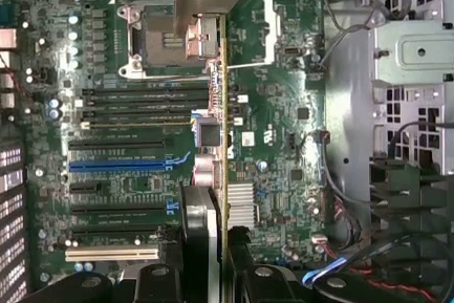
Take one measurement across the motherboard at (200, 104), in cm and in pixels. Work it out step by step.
Real size ≈ 29.6 cm
Endpoints: (7, 120), (323, 94)
Size in pixels = √((323 − 7)² + (120 − 94)²) = 317 px
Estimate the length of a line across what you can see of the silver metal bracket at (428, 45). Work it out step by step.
Real size ≈ 4.7 cm
Endpoints: (428, 21), (428, 83)
Size in pixels = 83 − 21 = 62 px
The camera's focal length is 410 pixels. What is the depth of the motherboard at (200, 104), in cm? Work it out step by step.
Distance from the camera = focal length × real size / size in pixels = 410 × 29.6 / 317 = 38.3 cm
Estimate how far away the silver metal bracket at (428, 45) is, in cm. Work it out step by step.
Distance from the camera = focal length × real size / size in pixels = 410 × 4.7 / 62 = 31.1 cm
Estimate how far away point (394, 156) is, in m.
0.38
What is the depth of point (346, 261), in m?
0.30
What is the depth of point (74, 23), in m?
0.38
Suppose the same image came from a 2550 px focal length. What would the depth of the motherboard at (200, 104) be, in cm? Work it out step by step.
Distance from the camera = focal length × real size / size in pixels = 2550 × 29.6 / 317 = 238.1 cm
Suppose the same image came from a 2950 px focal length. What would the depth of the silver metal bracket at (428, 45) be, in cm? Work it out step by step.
Distance from the camera = focal length × real size / size in pixels = 2950 × 4.7 / 62 = 223.6 cm
